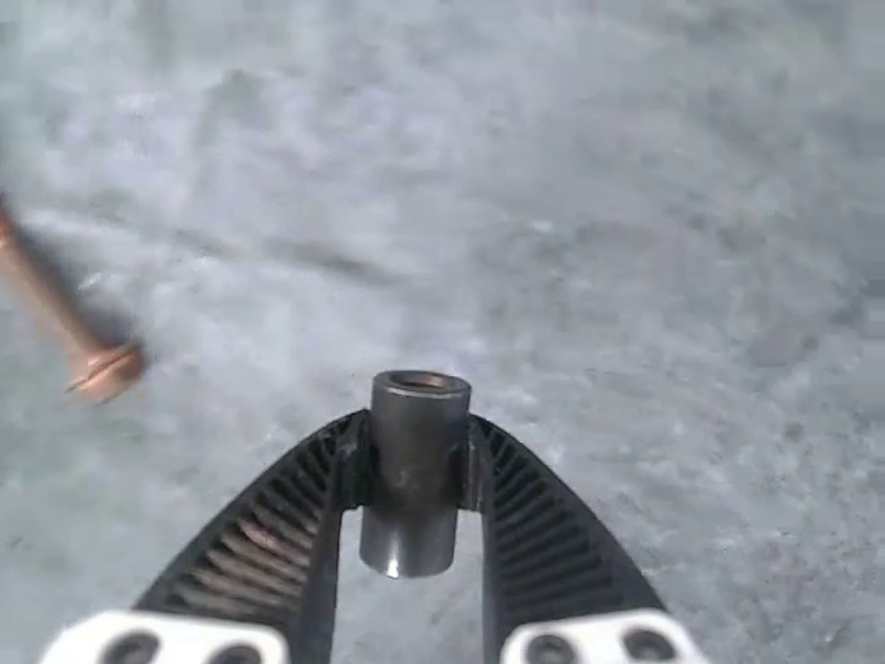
Teleop here, how wide is the dark upright sleeve so I can set the jaws? In metres, please.
Answer: Around 0.019 m across.
nearer the camera? the dark upright sleeve or the bolt
Answer: The dark upright sleeve, I think.
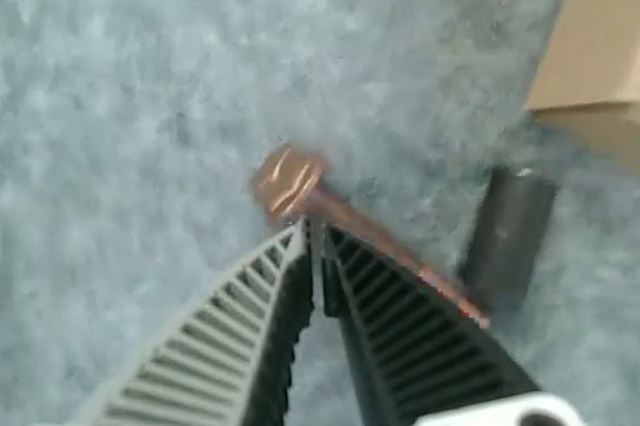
Teleop here, how wide is the loose black sleeve so I can set the jaws? In metres, please.
Answer: Around 0.018 m across.
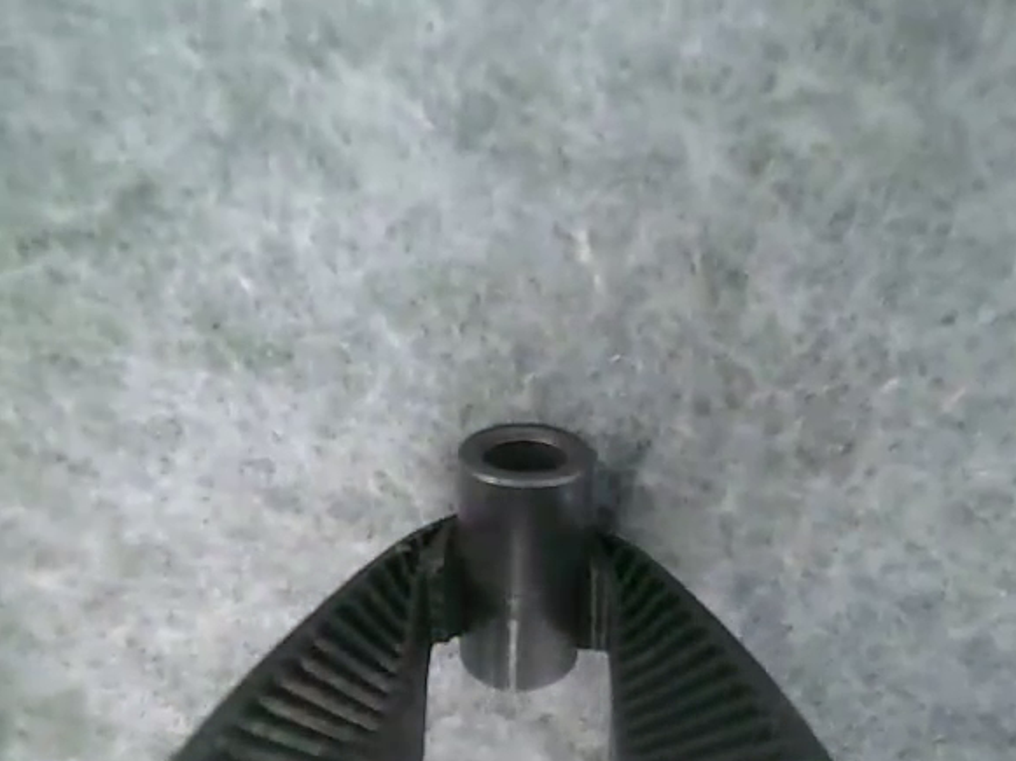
Teleop here, how wide is the black sleeve so I can set the jaws? In metres, please.
Answer: Around 0.018 m across.
